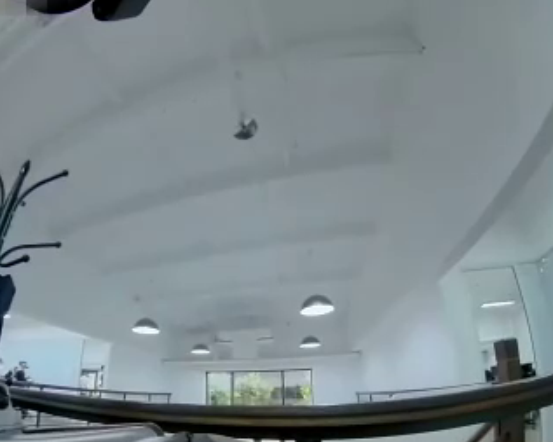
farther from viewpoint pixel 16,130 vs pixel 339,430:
Pixel 16,130
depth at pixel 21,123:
252 centimeters
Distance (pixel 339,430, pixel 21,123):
436 centimeters
